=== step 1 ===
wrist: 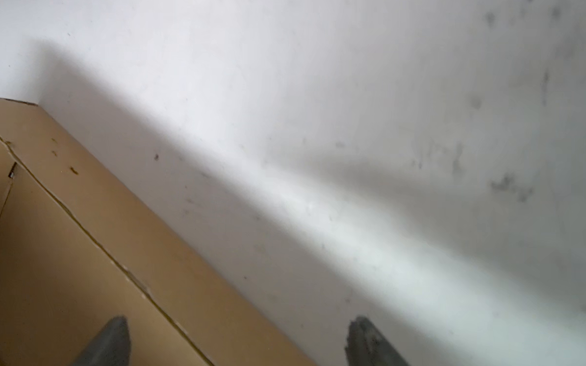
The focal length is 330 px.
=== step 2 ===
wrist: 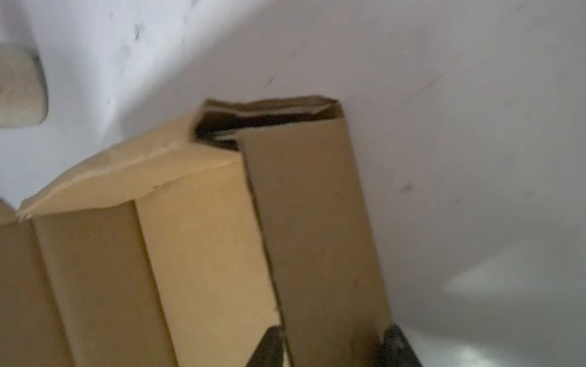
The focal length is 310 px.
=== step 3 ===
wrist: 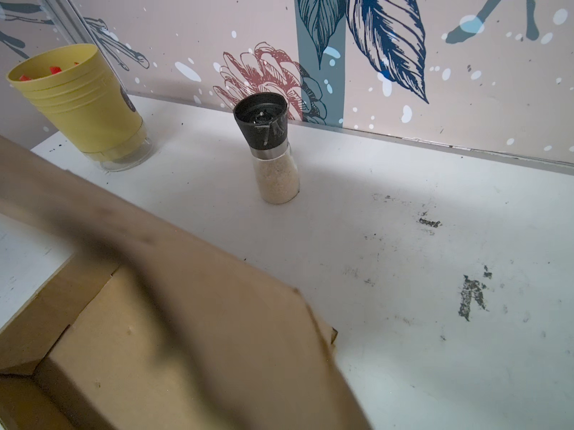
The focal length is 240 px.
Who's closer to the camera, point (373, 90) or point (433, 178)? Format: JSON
{"value": "point (433, 178)"}
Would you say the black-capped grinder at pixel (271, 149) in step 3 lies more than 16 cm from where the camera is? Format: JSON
{"value": true}
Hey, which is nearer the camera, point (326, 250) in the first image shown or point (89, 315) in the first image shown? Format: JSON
{"value": "point (326, 250) in the first image shown"}
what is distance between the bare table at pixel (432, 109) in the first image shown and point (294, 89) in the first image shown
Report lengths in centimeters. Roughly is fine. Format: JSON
{"value_cm": 5}
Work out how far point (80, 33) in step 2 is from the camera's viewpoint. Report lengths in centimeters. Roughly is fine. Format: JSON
{"value_cm": 22}
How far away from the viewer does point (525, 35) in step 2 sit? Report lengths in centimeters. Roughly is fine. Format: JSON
{"value_cm": 6}
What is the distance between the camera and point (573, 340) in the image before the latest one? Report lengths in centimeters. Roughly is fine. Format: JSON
{"value_cm": 7}
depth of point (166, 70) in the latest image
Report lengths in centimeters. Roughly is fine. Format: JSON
{"value_cm": 59}
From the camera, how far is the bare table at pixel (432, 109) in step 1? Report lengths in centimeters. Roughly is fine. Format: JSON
{"value_cm": 13}
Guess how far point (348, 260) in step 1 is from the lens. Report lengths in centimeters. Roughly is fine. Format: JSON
{"value_cm": 15}
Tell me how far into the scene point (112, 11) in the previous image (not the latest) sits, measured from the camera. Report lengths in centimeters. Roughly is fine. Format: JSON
{"value_cm": 19}
